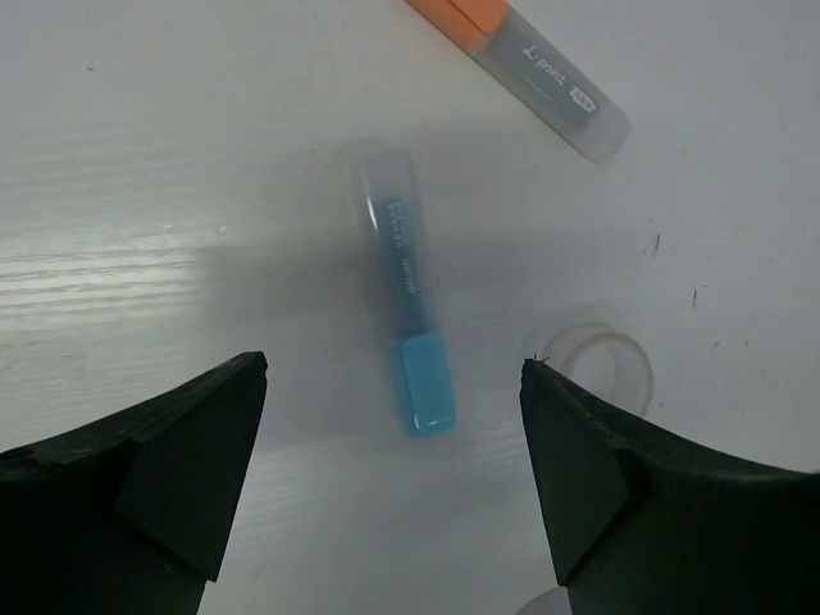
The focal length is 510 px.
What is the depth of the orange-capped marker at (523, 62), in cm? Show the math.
Actual span ≈ 2.4 cm
Edges: (504, 85), (545, 38)
Span in pixels = √((545 - 504)² + (85 - 38)²) = 62 px
Distance = focal length · actual span / span in pixels = 510 · 2.4 / 62 = 19.7 cm
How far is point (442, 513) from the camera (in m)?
0.229
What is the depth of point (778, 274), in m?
0.257
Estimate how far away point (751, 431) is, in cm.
26.8
